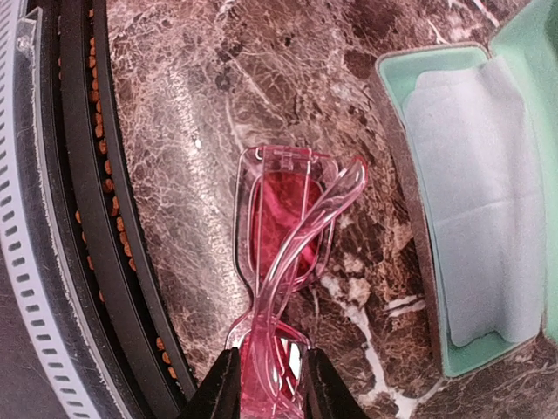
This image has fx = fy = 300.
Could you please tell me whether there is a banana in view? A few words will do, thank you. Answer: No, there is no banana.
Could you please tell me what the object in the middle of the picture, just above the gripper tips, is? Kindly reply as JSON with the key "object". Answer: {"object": "sunglasses"}
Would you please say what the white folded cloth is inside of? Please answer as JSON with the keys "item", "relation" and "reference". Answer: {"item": "white folded cloth", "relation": "in", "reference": "light green container"}
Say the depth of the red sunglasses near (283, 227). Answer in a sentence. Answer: The red sunglasses near (283, 227) lie at roughly 0.136m from the camera.
